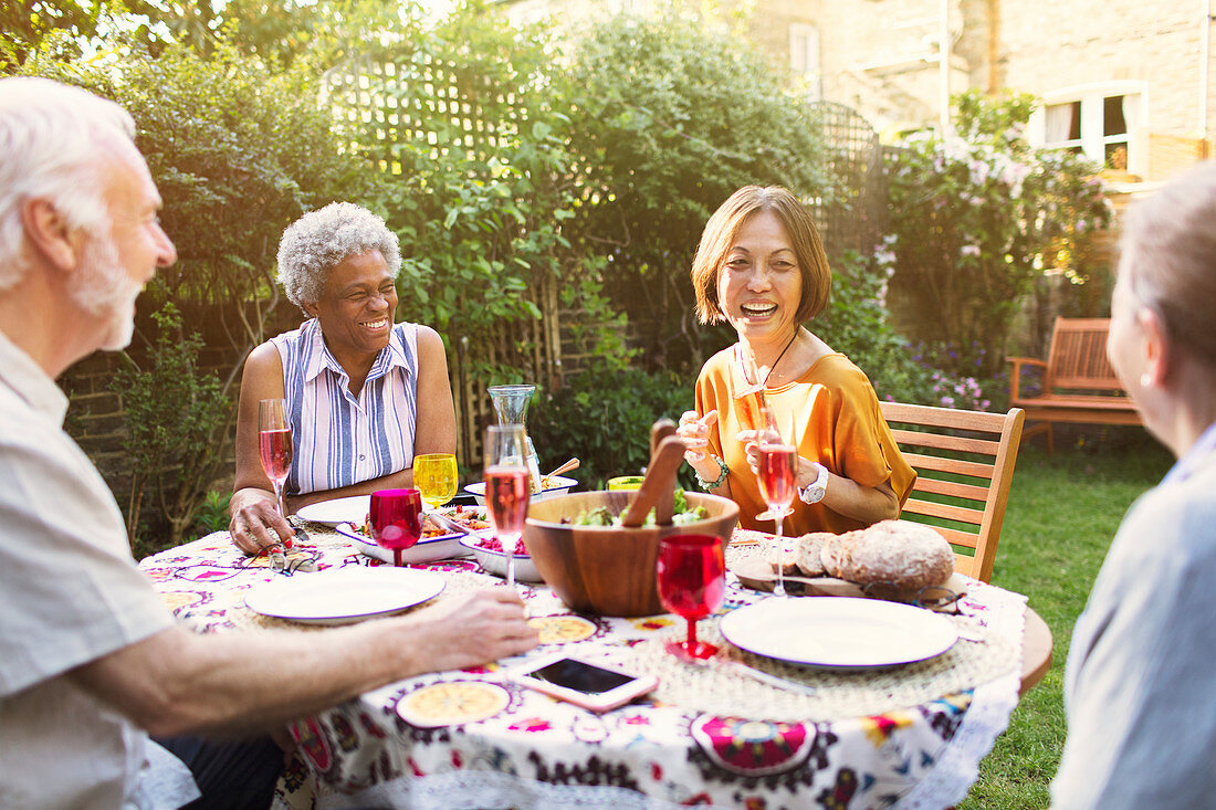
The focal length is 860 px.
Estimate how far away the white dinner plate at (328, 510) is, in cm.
225.6
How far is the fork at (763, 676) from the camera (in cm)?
120.1
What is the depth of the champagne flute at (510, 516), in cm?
145.8
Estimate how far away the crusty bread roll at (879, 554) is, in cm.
151.7
